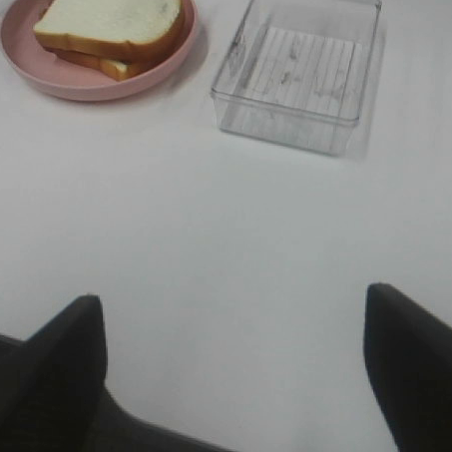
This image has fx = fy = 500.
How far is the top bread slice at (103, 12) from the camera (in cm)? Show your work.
Real size ~ 13.3 cm
Edges: (51, 4), (182, 26)
Size in pixels = sqrt((182 - 51)**2 + (26 - 4)**2) = 133 px
Distance from the camera = focal length * real size / size in pixels = 500 * 13.3 / 133 = 50.0 cm
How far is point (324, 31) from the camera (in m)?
0.56
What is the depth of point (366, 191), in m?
0.43
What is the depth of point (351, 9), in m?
0.53
